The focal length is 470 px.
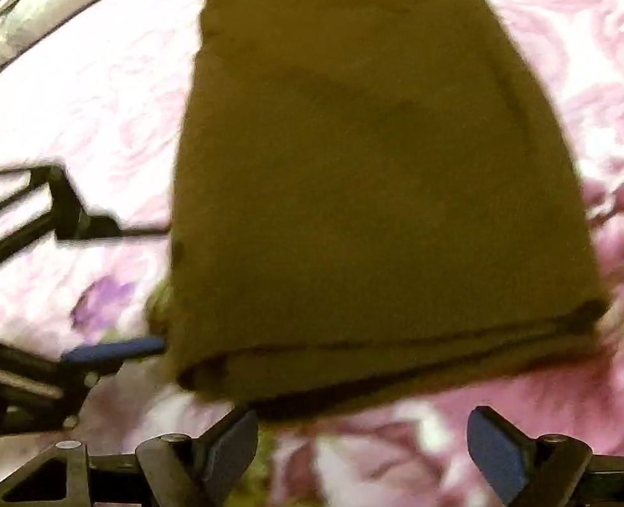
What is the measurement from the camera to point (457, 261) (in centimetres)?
21.5

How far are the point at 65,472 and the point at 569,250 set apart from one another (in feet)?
0.700

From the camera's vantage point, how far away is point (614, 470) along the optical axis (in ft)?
0.224

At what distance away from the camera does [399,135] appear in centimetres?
25.8

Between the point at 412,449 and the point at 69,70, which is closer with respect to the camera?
the point at 412,449

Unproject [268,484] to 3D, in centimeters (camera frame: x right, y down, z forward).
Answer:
(-2.1, 10.6, 20.2)

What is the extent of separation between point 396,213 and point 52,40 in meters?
0.645

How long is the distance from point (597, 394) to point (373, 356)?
0.343 feet

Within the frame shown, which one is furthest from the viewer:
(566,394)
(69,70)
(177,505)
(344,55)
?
(69,70)

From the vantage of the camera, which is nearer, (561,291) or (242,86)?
(561,291)

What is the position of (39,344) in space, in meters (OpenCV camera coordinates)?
(-0.202, 0.061, 0.306)

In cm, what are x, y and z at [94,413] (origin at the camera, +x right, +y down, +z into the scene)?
(-13.5, 9.4, 26.0)

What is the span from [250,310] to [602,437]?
17.4cm

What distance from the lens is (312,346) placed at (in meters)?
0.214

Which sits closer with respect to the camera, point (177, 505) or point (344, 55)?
point (177, 505)

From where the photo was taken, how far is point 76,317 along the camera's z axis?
30.4 cm

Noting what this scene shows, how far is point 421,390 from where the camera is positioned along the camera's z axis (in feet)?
0.663

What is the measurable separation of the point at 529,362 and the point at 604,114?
16.4cm

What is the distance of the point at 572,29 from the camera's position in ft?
0.934

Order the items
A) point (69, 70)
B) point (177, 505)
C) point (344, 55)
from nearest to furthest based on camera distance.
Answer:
point (177, 505) < point (344, 55) < point (69, 70)

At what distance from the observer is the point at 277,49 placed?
0.321 meters

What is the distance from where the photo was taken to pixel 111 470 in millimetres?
77

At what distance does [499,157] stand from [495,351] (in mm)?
103
